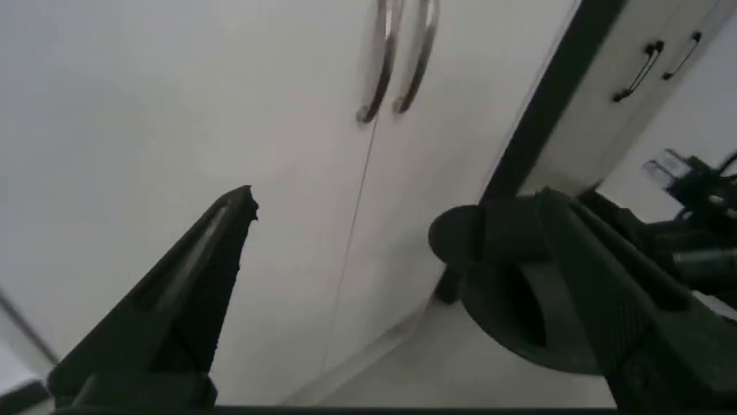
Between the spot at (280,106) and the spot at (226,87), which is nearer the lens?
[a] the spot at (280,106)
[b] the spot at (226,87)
[b]
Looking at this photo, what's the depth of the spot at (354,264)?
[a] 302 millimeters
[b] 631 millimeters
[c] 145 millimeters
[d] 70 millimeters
[a]
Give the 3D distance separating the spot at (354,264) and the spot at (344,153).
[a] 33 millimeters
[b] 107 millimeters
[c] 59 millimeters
[b]
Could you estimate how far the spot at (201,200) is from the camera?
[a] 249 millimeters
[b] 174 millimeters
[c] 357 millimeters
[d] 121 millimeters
[b]
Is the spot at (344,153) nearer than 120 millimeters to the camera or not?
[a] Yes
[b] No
[b]
